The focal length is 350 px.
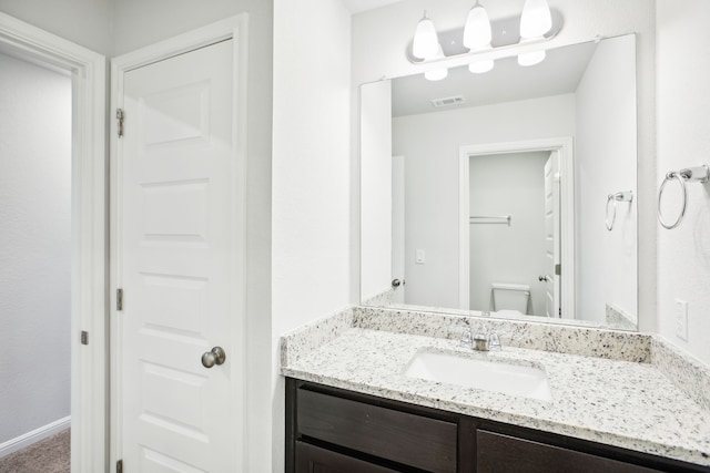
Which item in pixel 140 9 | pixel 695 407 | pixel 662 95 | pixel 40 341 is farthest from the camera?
pixel 40 341

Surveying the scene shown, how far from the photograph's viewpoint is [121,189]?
1557 mm

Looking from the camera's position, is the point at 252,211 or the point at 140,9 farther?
the point at 140,9

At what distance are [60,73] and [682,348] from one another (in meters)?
3.58

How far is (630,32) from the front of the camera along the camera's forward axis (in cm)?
129

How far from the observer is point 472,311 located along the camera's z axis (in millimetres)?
1553

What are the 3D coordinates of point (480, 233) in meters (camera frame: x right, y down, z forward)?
(0.56, -0.01, 1.56)

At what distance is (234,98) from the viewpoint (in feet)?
4.15

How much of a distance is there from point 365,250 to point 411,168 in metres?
0.45

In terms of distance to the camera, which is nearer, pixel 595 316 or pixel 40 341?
pixel 595 316

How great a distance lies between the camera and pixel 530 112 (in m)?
1.48

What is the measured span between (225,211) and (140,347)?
0.74m

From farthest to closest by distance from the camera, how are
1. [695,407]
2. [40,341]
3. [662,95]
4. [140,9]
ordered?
[40,341], [140,9], [662,95], [695,407]

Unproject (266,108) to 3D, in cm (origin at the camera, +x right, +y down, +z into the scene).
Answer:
(-30, -44, 121)

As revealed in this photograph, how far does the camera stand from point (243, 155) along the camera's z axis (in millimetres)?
1246

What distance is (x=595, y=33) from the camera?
134 centimetres

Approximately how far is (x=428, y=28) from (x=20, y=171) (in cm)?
257

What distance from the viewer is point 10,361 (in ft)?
7.16

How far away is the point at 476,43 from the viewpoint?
147cm

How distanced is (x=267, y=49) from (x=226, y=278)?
815mm

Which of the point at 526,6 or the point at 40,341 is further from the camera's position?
the point at 40,341

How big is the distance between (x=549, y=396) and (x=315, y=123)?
1.27 meters

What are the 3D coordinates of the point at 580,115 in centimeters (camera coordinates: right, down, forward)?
(89, -47, 139)
